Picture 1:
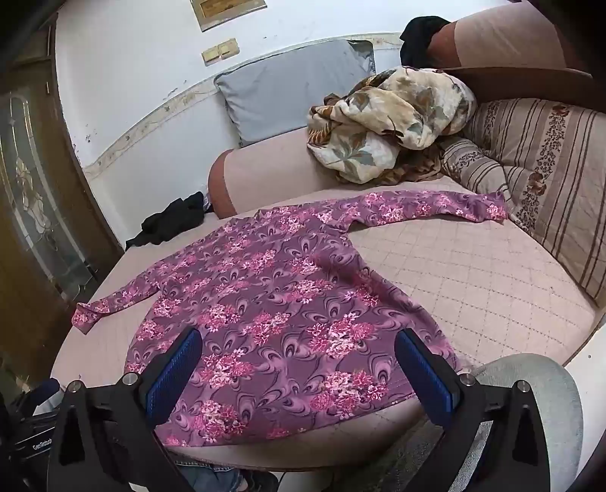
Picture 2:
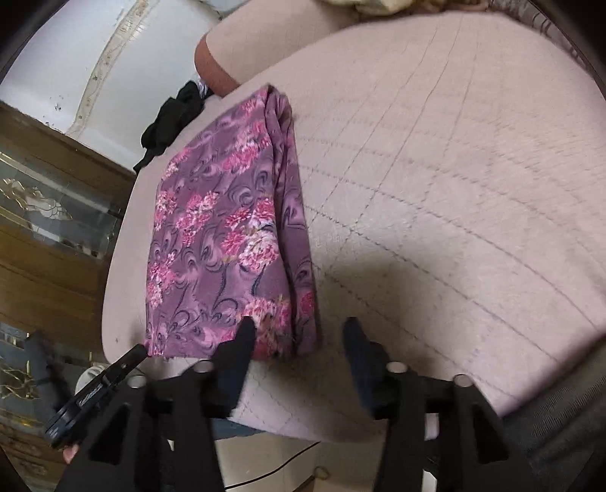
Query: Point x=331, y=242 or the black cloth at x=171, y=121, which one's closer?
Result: point x=331, y=242
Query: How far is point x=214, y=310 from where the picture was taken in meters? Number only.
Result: 0.154
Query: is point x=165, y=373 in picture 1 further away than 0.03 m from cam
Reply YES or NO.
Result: YES
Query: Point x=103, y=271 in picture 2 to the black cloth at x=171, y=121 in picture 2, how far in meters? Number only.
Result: 0.827
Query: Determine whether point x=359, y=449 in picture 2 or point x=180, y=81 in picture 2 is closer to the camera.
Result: point x=359, y=449 in picture 2
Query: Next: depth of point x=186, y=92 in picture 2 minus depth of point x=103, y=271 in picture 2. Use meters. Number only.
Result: -0.349
